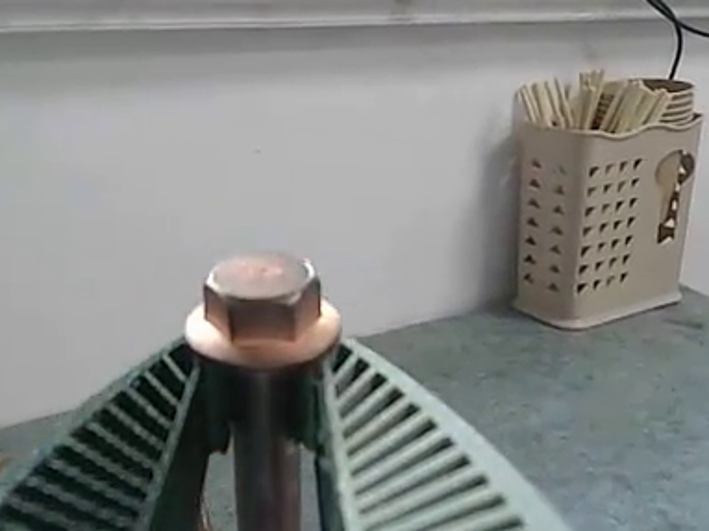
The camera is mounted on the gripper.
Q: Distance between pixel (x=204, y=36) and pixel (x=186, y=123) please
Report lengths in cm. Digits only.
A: 5.5
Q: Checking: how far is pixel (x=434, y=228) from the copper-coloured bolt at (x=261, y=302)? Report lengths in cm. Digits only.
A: 55.7
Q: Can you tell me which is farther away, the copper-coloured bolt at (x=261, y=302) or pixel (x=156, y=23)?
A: pixel (x=156, y=23)
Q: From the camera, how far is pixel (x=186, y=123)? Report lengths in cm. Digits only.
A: 51.4
